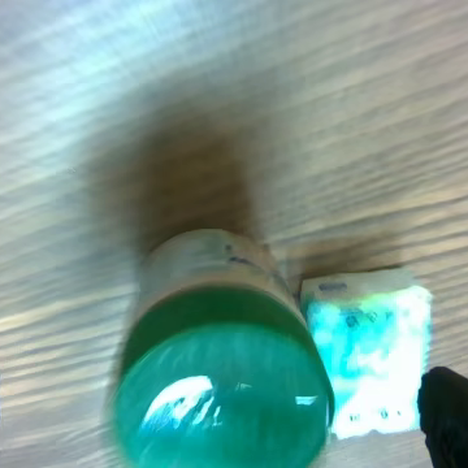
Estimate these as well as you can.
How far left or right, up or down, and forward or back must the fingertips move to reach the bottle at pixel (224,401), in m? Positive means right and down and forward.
(+0.002, +0.012, +0.007)
